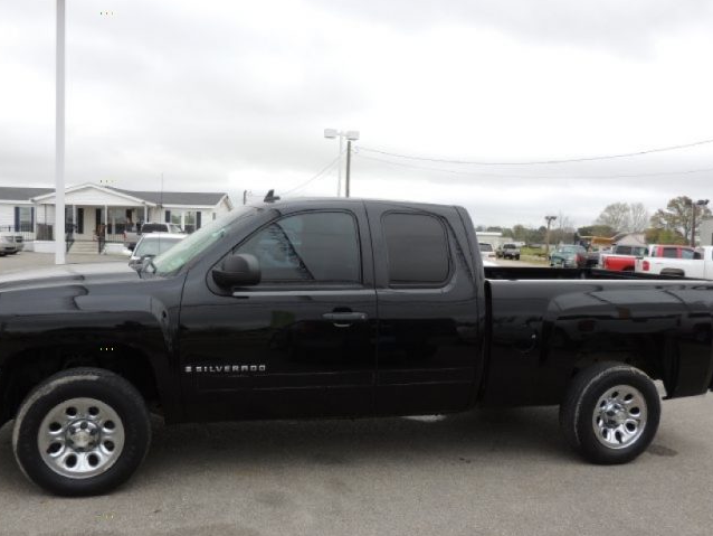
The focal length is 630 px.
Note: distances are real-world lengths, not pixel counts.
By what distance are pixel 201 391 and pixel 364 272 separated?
4.35 ft

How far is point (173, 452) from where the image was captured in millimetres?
4571

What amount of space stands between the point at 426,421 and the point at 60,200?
714 inches

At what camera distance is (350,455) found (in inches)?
184

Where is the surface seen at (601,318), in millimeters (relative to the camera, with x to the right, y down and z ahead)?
(1794, 372, 4729)

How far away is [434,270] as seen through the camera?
4466 millimetres

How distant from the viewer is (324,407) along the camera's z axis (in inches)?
166

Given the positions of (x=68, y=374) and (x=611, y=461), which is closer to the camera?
(x=68, y=374)

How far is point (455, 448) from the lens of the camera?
499cm

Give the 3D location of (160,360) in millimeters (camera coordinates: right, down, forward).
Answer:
(-1224, 579, 3874)

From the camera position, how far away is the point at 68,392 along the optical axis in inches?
145

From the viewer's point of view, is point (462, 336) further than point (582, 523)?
Yes

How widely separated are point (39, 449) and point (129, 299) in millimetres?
1038

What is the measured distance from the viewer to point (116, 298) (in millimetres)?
3842

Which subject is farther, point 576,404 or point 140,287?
point 576,404

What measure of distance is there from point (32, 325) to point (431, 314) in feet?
8.30

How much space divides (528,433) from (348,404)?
2.01 meters

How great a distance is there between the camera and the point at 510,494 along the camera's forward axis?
4113 millimetres

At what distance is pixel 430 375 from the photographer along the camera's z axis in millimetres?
4355

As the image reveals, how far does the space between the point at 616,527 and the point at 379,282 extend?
204 centimetres

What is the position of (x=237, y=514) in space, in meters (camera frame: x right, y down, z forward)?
(-0.70, 1.45, 3.64)
